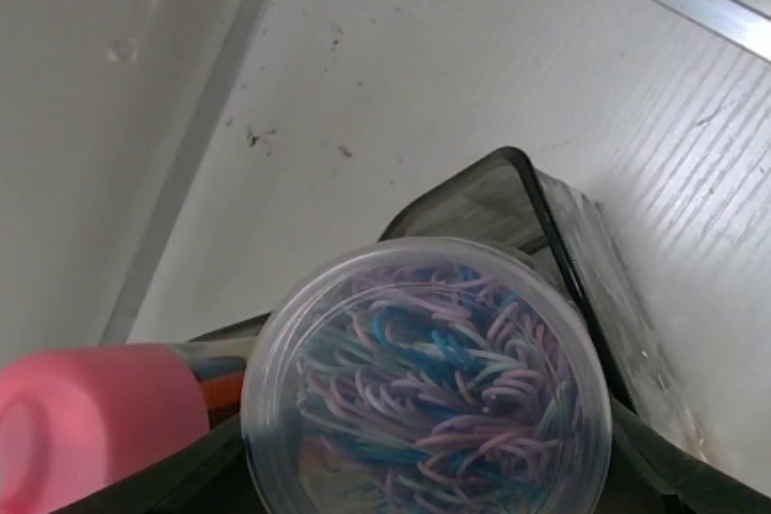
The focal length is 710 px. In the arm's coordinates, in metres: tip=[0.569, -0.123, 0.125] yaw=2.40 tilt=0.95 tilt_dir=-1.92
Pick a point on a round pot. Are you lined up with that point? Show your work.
Round pot: at (423, 413)
Going straight down, the gripper lands at: (437, 403)
Error right in the image ≈ 0.014 m
Error up in the image ≈ 0.004 m
Image right, in the arm's axes = (cos(yaw), sin(yaw)) = (cos(2.40), sin(2.40)) = (-0.737, 0.675)
Image up, in the arm's axes = (-sin(yaw), cos(yaw)) = (-0.675, -0.737)
Move = error right × image right + error up × image up = 0.014 × (-0.737, 0.675) + 0.004 × (-0.675, -0.737) = (-0.013, 0.007) m
Target = tip + move = (0.569, -0.123) + (-0.013, 0.007) = (0.556, -0.116) m
Distance to move = √((-0.013)² + 0.007²) = 0.015 m
Lined up (within 0.02 m)? 0.015 < 0.02, so yes
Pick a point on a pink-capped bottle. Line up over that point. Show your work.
Pink-capped bottle: at (86, 422)
Going straight down, the gripper lands at: (437, 403)
Error right in the image ≈ -0.062 m
Error up in the image ≈ -0.002 m
Image right, in the arm's axes = (cos(yaw), sin(yaw)) = (cos(2.40), sin(2.40)) = (-0.737, 0.675)
Image up, in the arm's axes = (-sin(yaw), cos(yaw)) = (-0.675, -0.737)
Move = error right × image right + error up × image up = -0.062 × (-0.737, 0.675) + (-0.002) × (-0.675, -0.737) = (0.047, -0.040) m
Target = tip + move = (0.569, -0.123) + (0.047, -0.040) = (0.616, -0.163) m
Distance to move = √(0.047² + (-0.040)²) = 0.062 m
Lined up before the move (within 0.02 m)? 0.062 ≥ 0.02, so no
